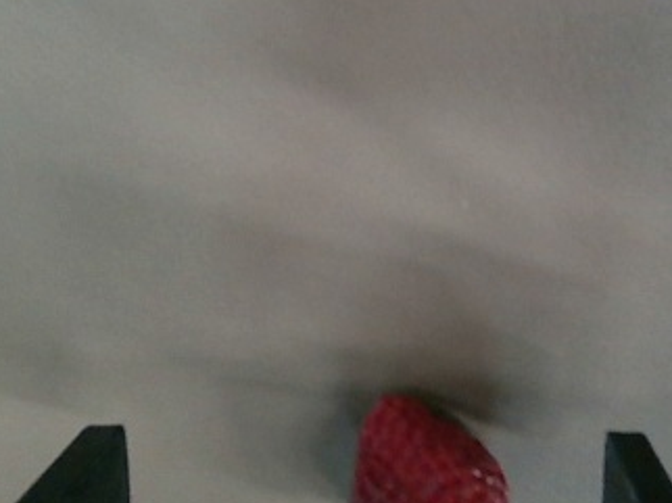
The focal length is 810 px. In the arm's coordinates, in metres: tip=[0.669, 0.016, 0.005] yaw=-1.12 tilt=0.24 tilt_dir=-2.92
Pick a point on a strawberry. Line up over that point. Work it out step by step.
Strawberry: at (426, 499)
Spot straight below the gripper: (373, 445)
Offset right in the image ~ 0.012 m
Offset up in the image ~ 0.003 m
Image right, in the arm's axes = (cos(yaw), sin(yaw)) = (cos(-1.12), sin(-1.12)) = (0.436, -0.900)
Image up, in the arm's axes = (-sin(yaw), cos(yaw)) = (0.900, 0.436)
Move = offset right * image right + offset up * image up = 0.012 * (0.436, -0.900) + 0.003 * (0.900, 0.436) = (0.008, -0.009) m
Goal = tip + move = (0.669, 0.016) + (0.008, -0.009) = (0.677, 0.007) m
Distance to move = sqrt(0.008**2 + (-0.009)**2) = 0.012 m
Lined up to begin with (within 0.02 m)? 0.012 < 0.02, so yes
